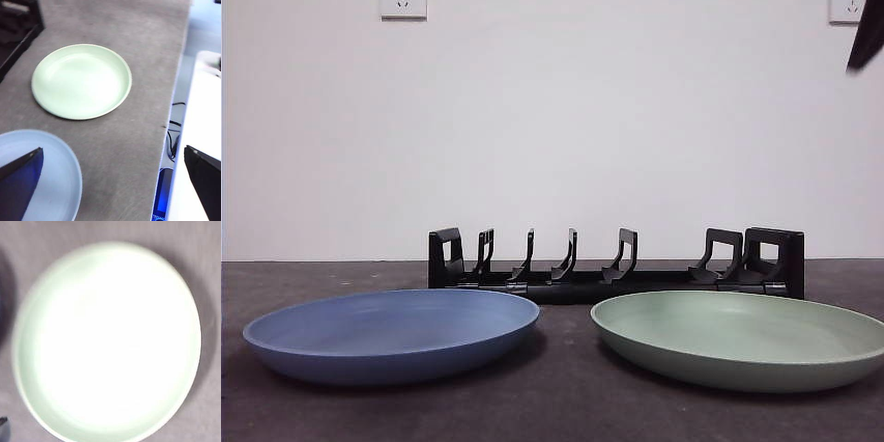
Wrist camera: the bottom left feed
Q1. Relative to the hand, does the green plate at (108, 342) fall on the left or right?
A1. It's left for the green plate at (108, 342).

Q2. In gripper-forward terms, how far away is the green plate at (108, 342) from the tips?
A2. About 19.7 cm.

